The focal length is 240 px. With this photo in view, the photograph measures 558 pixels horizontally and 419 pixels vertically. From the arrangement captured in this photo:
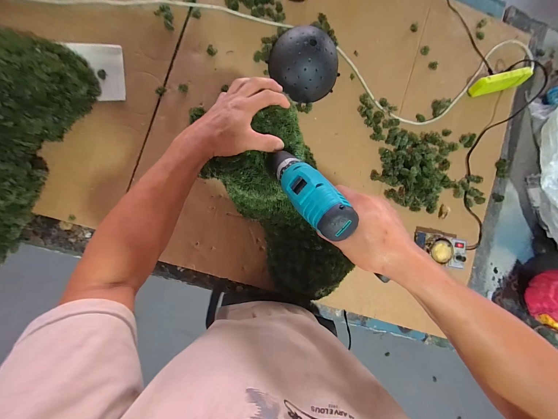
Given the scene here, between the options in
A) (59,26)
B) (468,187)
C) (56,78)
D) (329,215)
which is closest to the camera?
(329,215)

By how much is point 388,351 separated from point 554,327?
3.221 feet

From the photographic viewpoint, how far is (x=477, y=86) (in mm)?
759

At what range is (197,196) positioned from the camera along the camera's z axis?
67.5 centimetres

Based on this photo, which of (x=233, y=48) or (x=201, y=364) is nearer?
(x=201, y=364)

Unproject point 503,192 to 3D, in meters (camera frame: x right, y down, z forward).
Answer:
(0.782, -0.060, 0.824)

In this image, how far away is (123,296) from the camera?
295 mm

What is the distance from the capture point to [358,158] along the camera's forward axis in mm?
750

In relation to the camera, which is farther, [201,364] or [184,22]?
[184,22]

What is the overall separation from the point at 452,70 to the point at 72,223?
1248 mm

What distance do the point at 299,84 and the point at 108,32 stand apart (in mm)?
544

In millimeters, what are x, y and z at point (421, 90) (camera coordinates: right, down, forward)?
(471, -391, 780)

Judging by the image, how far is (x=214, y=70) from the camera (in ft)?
2.239

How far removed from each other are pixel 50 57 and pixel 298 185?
68.8 cm

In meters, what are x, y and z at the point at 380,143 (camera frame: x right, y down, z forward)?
(0.324, -0.210, 0.754)

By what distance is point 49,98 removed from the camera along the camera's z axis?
1.755 ft

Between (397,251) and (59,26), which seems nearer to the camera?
(397,251)

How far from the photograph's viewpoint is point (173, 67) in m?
0.669

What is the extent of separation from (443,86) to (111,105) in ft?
3.364

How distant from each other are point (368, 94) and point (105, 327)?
836 mm

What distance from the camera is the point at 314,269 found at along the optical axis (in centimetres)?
54.6

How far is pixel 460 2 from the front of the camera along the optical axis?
80.4 cm

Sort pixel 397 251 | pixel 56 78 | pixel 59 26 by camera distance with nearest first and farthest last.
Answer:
pixel 397 251 < pixel 56 78 < pixel 59 26
